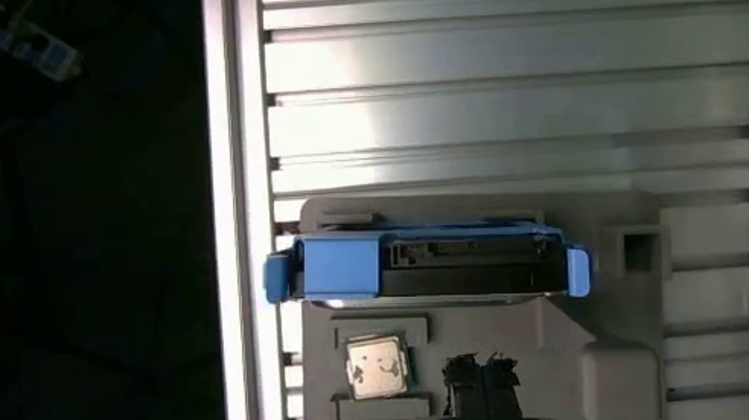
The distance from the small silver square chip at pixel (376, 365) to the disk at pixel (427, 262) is 15.6 cm.
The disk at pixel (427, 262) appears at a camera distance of 21.3 cm.
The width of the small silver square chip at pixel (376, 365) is 3.6 cm.
